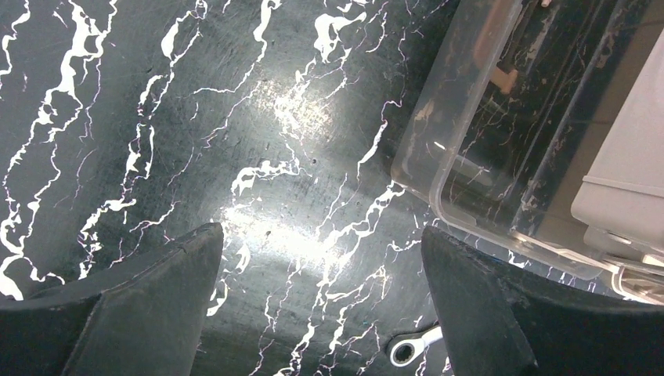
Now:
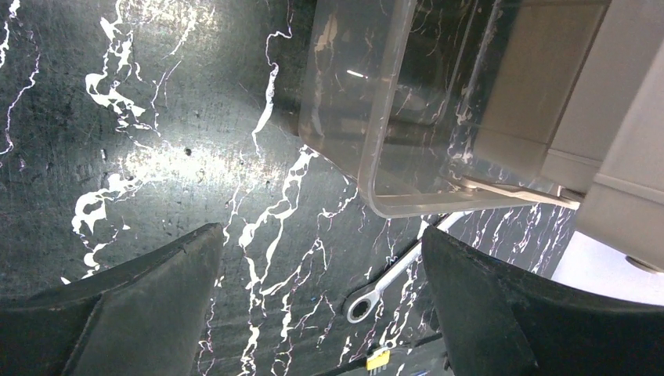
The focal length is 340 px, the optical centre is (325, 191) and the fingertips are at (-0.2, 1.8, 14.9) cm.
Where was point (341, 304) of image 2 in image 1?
[387, 341]
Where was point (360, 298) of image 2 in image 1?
[405, 341]
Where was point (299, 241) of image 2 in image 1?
[368, 262]
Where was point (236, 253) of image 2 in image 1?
[319, 250]
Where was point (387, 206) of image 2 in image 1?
[449, 215]
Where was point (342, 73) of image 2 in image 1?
[431, 141]
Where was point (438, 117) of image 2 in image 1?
[504, 197]
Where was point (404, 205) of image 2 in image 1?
[460, 220]
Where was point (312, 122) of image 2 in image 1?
[402, 168]
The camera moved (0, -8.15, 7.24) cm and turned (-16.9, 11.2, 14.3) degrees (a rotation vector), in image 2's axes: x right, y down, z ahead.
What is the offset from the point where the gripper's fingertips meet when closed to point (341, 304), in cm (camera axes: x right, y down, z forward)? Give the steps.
In image 1: (387, 341)
Lens distortion: small
Without the rotation = (387, 341) rotated by (16.9, -11.2, -14.3) degrees = (338, 221)
Shift in y = 221 - 304 = -83 px
Pixels from centre = 221 - 191 = 30 px
Depth = (focal length * move down - pixels from centre * move ahead) / shift = (340 * (-8.15) - 30 * 7.24) / (-83) = (-2771 - 217.2) / (-83) = -2988.2 / (-83) = 36.0 cm
Right of the camera = (x - centre x) * depth / focal length = (341 - 325) * 36.0 / 340 = 1.7 cm
Down from the camera = (y - centre y) * depth / focal length = (304 - 191) * 36.0 / 340 = 12.0 cm
From the fingertips = (right, down, depth) - fingertips = (1.7, 12.0, 36.0) - (-0.2, 1.8, 14.9) = (1.9, 10.2, 21.1) cm
Between the fingers? no
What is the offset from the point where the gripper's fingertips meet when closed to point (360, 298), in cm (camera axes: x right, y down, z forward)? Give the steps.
In image 1: (405, 341)
Lens distortion: small
Without the rotation = (405, 341) rotated by (16.9, -11.2, -14.3) degrees = (353, 217)
Shift in y = 217 - 298 = -81 px
Pixels from centre = 217 - 191 = 26 px
Depth = (focal length * move down - pixels from centre * move ahead) / shift = (340 * (-8.15) - 26 * 7.24) / (-81) = (-2771 - 188.24) / (-81) = -2959.24 / (-81) = 36.5 cm
Right of the camera = (x - centre x) * depth / focal length = (360 - 325) * 36.5 / 340 = 3.8 cm
Down from the camera = (y - centre y) * depth / focal length = (298 - 191) * 36.5 / 340 = 11.5 cm
From the fingertips = (right, down, depth) - fingertips = (3.8, 11.5, 36.5) - (-0.2, 1.8, 14.9) = (4.0, 9.7, 21.6) cm
Between the fingers? no
